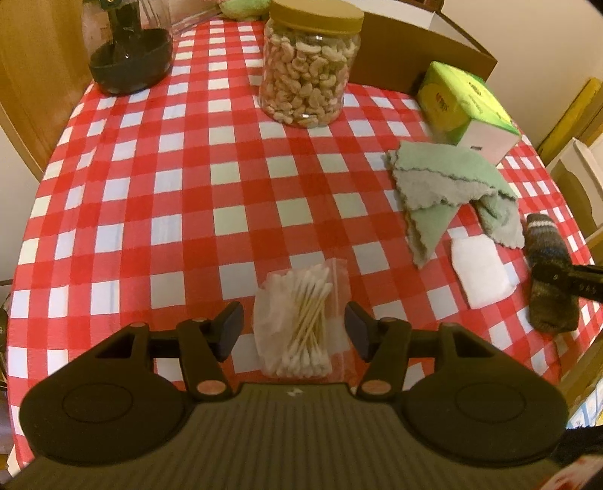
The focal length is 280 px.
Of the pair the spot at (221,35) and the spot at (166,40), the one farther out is the spot at (221,35).
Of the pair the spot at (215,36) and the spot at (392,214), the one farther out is the spot at (215,36).
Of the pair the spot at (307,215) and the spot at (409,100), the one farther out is the spot at (409,100).
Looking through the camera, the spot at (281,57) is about two hundred thirty-three millimetres away.
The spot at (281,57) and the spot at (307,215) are one hundred fifty-nine millimetres apart.
